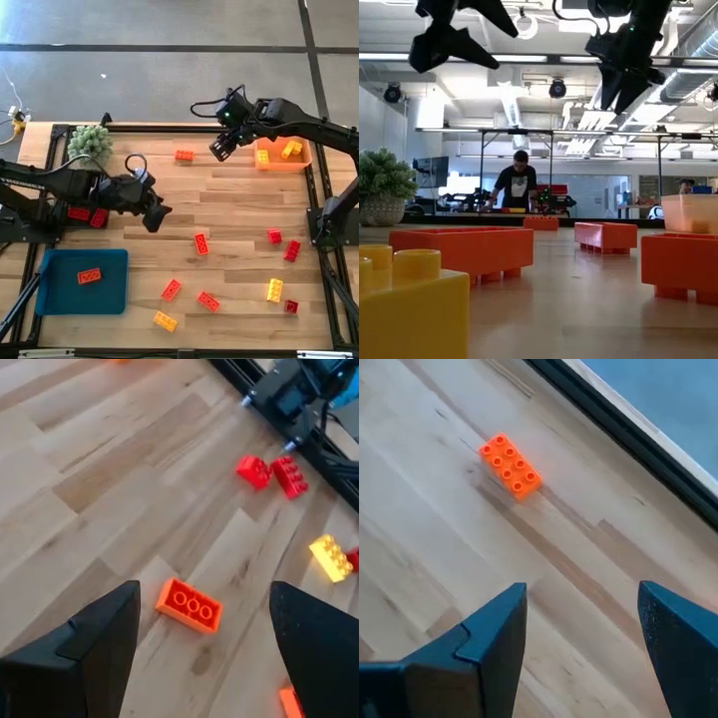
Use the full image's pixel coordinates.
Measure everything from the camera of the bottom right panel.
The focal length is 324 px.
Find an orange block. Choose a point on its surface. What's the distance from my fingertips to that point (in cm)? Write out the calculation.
Where the fingertips would meet: pixel (587, 593), depth ≈ 10.9 cm
Orange block: pixel (509, 463), depth ≈ 31.7 cm
Forward = object depth - fingertip depth = 31.7 - 10.9 = 20.8 cm
Right of the fingertips ≈ -5.5 cm
Down from the fingertips ≈ -9.2 cm
Straight-line distance = √(forward² + right² + down²) = √(20.8² + (-5.5)² + (-9.2)²) = 23.4 cm
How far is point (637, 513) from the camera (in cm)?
33.5
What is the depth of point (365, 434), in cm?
33.6
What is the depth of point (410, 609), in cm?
31.1
